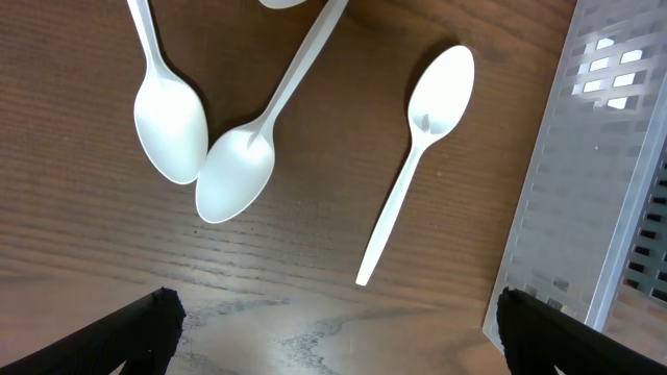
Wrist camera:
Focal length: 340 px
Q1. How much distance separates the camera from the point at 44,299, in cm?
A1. 19.7cm

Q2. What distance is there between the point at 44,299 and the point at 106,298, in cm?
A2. 3.3cm

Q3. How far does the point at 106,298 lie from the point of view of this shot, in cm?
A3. 20.4cm

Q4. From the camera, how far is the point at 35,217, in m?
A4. 0.190m

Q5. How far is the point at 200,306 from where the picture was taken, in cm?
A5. 21.7cm

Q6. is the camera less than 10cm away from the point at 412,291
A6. No

